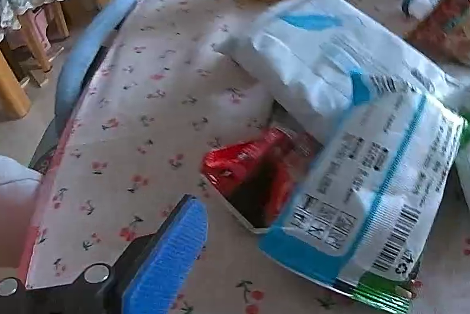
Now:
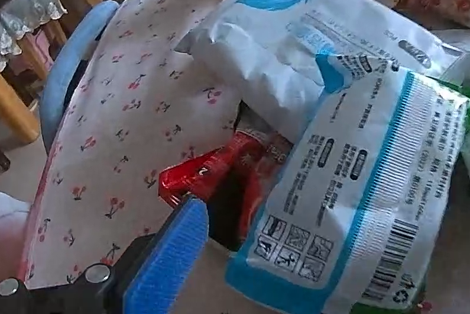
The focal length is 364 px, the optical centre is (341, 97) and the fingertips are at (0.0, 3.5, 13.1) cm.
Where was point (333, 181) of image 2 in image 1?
[360, 170]
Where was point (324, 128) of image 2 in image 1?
[355, 129]
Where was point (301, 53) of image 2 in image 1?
[332, 69]
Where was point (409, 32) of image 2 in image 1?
[420, 63]
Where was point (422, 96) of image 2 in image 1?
[431, 114]
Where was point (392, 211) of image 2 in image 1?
[403, 198]
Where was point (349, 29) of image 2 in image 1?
[371, 55]
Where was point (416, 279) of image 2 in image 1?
[414, 256]
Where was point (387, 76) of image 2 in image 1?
[407, 95]
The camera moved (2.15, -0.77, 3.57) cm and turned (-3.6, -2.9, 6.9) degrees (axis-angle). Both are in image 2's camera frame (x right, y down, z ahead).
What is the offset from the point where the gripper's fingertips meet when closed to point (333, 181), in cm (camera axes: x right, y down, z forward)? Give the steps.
Match in image 1: (360, 170)
Lens distortion: small
Without the rotation = (360, 170) rotated by (3.6, 2.9, -6.9) degrees = (385, 143)
Parallax in x = 385 - 333 = 52 px
Pixels from centre = 385 - 341 = 44 px
Depth = (focal length × move right - pixels from centre × move ahead) / parallax = (364 × 2.15 - 44 × 3.57) / 52 = (782.6 - 157.08) / 52 = 625.52 / 52 = 12.0 cm
Right of the camera = (x - centre x) × depth / focal length = (333 - 341) × 12.0 / 364 = -0.3 cm
Down from the camera = (y - centre y) × depth / focal length = (181 - 97) × 12.0 / 364 = 2.8 cm
From the fingertips = (right, down, depth) - fingertips = (-0.3, 2.8, 12.0) - (0.0, 3.5, 13.1) = (-0.3, -0.7, -1.1) cm
Between the fingers? yes
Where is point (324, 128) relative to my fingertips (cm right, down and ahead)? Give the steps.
Match in image 1: (355, 129)
Lens distortion: small
Without the rotation = (355, 129) rotated by (3.6, 2.9, -6.9) degrees = (376, 103)
Parallax in x = 376 - 324 = 52 px
Pixels from centre = 376 - 341 = 35 px
Depth = (focal length × move right - pixels from centre × move ahead) / parallax = (364 × 2.15 - 35 × 3.57) / 52 = (782.6 - 124.95) / 52 = 657.65 / 52 = 12.6 cm
Right of the camera = (x - centre x) × depth / focal length = (324 - 341) × 12.6 / 364 = -0.6 cm
Down from the camera = (y - centre y) × depth / focal length = (128 - 97) × 12.6 / 364 = 1.1 cm
From the fingertips = (right, down, depth) - fingertips = (-0.6, 1.1, 12.6) - (0.0, 3.5, 13.1) = (-0.6, -2.4, -0.5) cm
Between the fingers? no
